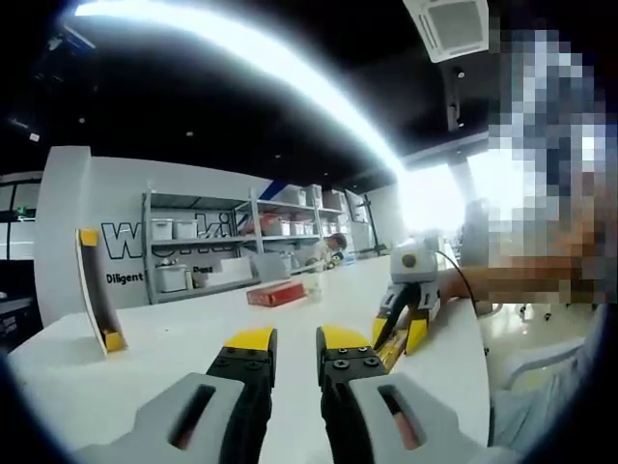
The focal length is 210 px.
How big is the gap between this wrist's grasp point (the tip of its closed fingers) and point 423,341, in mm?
214

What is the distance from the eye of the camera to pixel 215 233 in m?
2.713

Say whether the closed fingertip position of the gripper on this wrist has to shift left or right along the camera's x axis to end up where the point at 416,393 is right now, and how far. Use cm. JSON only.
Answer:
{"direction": "right", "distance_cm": 4.0}

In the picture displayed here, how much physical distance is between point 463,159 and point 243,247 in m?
5.032

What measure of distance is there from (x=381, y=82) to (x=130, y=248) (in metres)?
3.611

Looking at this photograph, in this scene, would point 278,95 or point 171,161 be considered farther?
point 171,161

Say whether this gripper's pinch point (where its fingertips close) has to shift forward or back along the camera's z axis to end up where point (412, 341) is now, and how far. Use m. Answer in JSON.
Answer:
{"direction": "forward", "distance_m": 0.088}

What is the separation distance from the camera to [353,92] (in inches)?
81.26

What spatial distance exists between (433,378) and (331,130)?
3241mm

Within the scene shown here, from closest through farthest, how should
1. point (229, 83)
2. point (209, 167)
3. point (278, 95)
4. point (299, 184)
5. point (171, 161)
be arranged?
1. point (229, 83)
2. point (278, 95)
3. point (171, 161)
4. point (209, 167)
5. point (299, 184)

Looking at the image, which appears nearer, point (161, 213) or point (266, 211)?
point (161, 213)

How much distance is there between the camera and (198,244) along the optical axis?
7.134ft

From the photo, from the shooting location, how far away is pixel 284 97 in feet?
6.637

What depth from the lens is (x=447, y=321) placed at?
9.58 inches

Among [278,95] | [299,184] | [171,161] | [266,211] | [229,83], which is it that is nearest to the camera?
[229,83]

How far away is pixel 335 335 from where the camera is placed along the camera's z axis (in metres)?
0.100

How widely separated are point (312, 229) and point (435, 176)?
3.211 m

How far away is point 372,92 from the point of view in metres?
2.062

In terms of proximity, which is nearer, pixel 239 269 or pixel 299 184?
pixel 239 269

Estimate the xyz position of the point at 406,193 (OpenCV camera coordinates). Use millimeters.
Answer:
(2460, -972, 4429)

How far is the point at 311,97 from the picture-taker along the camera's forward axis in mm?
2097

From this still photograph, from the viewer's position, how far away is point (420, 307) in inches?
9.92

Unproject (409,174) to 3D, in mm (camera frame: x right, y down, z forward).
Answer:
(2580, -1452, 4356)

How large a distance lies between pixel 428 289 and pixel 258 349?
0.293 meters

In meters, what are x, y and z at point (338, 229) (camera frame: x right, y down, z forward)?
(0.790, -0.109, 4.619)

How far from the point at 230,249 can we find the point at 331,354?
291.5 centimetres

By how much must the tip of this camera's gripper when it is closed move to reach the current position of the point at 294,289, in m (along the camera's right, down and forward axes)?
(-0.029, 0.132, 0.540)
